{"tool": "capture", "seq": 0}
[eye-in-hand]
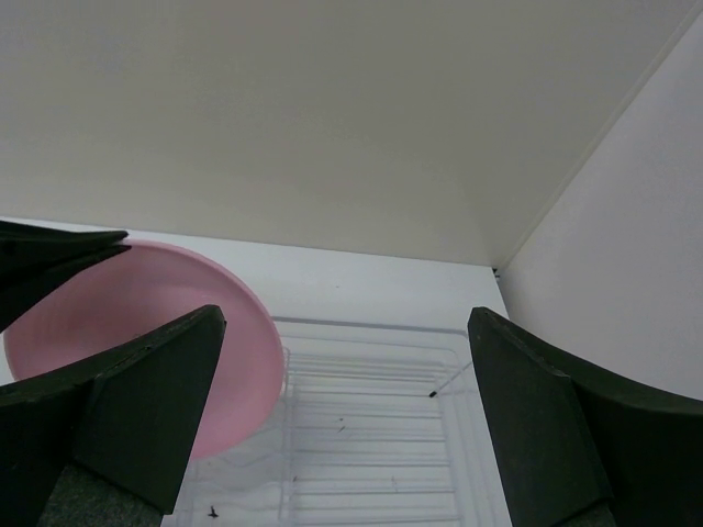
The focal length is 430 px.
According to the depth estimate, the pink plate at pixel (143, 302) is 32 cm from the camera.
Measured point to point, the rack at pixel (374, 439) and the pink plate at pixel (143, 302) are 33 cm apart.
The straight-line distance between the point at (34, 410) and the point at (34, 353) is 29 cm.
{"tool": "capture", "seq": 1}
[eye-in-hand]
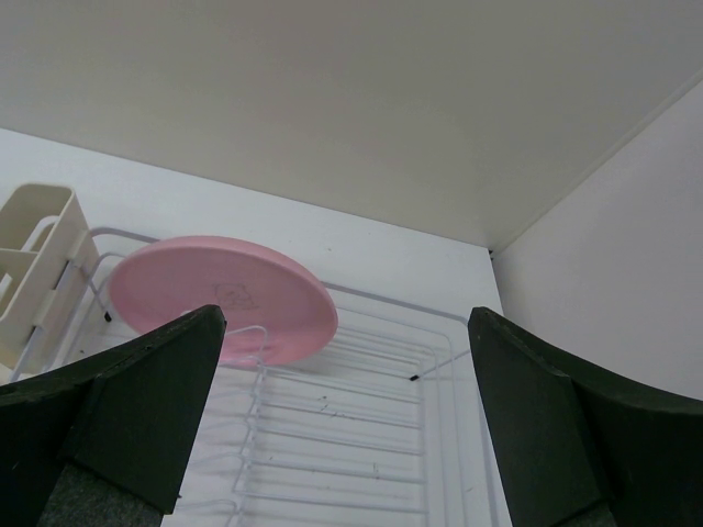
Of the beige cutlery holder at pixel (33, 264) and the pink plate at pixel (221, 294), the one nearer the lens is the beige cutlery holder.
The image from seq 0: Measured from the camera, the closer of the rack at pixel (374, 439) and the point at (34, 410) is the point at (34, 410).
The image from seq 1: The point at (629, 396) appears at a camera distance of 7 cm.
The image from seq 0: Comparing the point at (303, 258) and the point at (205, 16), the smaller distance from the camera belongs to the point at (205, 16).
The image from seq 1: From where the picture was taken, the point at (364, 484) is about 45 cm away.
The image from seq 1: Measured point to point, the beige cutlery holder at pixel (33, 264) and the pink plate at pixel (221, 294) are 13 cm apart.
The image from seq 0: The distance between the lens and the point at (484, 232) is 71 cm.
